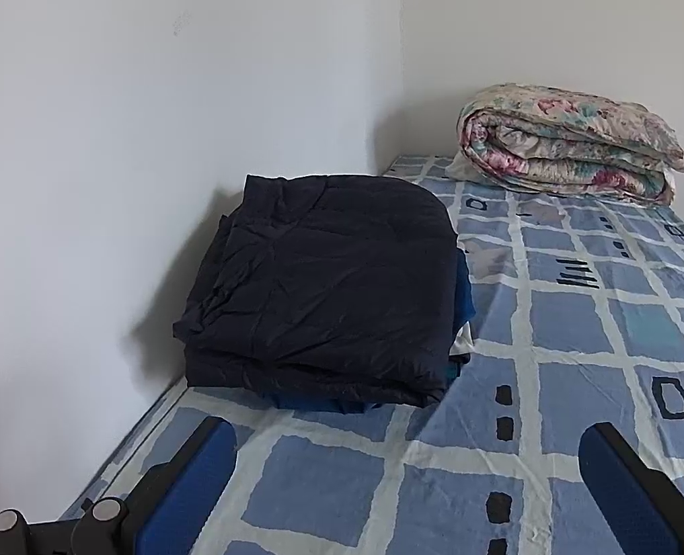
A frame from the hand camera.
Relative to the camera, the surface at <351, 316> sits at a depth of 402 mm.
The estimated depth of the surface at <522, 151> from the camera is 1096 mm.
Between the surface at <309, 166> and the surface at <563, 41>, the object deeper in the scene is the surface at <563, 41>.
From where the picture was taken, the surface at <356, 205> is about 506 mm away.
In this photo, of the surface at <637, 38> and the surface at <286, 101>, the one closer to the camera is the surface at <286, 101>.
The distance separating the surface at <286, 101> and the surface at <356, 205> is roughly 438 mm.
